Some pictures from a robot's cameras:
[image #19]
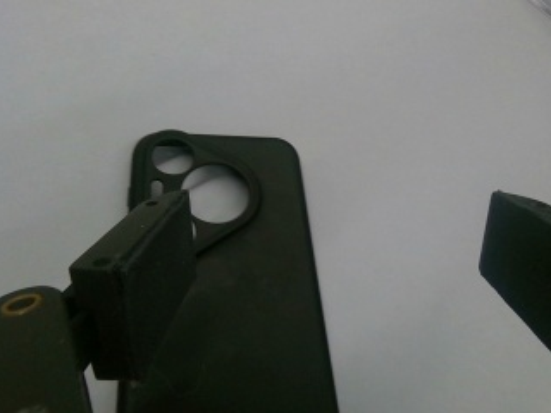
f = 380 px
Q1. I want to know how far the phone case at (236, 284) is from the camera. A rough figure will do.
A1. Somewhere near 15 centimeters.

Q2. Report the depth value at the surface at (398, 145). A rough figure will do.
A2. Looks like 22 centimeters.

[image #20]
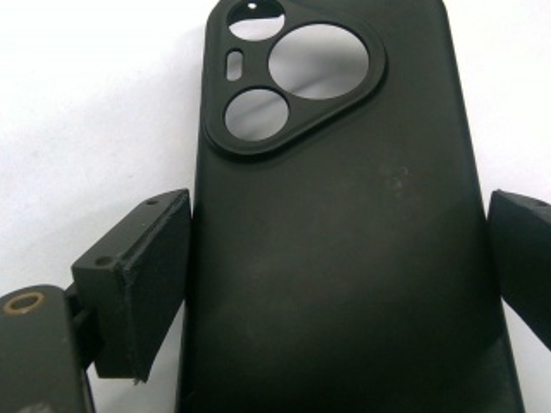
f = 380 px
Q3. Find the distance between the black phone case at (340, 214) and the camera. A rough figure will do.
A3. Estimated at 9 centimeters.

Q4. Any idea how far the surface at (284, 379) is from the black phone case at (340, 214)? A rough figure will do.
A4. Estimated: 4 centimeters.

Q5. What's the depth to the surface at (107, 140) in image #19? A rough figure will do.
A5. It's about 18 centimeters away.

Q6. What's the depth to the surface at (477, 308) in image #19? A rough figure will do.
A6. About 18 centimeters from the camera.

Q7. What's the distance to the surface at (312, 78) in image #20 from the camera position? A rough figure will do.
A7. 13 centimeters from the camera.

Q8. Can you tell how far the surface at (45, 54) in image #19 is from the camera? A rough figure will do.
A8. The surface at (45, 54) in image #19 sits about 20 centimeters away.

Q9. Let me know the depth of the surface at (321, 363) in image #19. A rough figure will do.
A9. It's roughly 15 centimeters from the lens.

